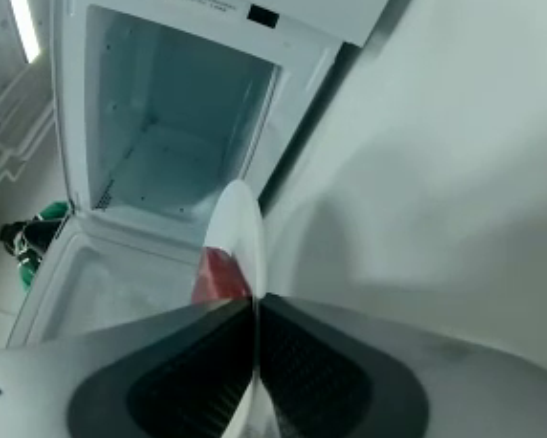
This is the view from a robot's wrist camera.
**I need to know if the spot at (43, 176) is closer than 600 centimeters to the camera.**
yes

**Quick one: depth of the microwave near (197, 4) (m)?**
about 0.167 meters

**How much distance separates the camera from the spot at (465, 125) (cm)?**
about 10.9 centimeters

